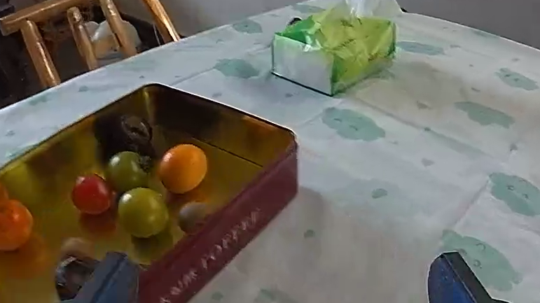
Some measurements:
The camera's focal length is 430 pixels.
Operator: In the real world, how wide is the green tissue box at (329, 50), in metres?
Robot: approximately 0.13 metres
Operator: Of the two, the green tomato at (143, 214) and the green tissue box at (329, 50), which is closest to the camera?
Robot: the green tomato
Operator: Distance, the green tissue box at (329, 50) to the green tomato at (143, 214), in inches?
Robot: approximately 11 inches
